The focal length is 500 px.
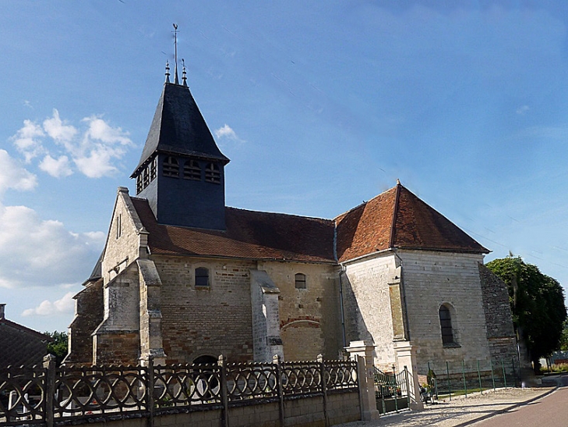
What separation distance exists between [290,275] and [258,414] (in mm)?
12890

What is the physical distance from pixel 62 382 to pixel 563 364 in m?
48.5

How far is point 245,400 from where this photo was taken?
35.1 feet

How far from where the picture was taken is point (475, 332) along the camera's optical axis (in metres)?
22.3

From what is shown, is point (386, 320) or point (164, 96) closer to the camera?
point (386, 320)

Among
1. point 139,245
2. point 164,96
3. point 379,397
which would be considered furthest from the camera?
point 164,96

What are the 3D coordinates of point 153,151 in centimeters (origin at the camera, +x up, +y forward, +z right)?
(285, 2339, -607)

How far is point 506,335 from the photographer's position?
73.4 feet

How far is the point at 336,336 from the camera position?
78.3 ft

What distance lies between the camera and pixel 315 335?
2333cm

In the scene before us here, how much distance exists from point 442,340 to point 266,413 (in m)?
13.0

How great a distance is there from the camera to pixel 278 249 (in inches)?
947

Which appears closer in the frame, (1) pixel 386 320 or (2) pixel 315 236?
(1) pixel 386 320

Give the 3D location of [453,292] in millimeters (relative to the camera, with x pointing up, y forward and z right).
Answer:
(-3502, 22428, 7553)

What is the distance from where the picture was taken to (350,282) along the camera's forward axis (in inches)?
938

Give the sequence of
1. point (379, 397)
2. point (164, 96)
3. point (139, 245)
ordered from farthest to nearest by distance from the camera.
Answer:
point (164, 96)
point (139, 245)
point (379, 397)

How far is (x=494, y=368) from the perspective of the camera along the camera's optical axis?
22.1 m

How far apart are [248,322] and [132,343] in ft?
16.9

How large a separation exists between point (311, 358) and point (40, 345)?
53.3ft

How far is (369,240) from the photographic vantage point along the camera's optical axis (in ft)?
76.9

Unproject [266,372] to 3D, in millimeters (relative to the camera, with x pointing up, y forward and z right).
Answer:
(-5455, 17296, -589)

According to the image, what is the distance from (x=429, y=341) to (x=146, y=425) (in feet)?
48.3
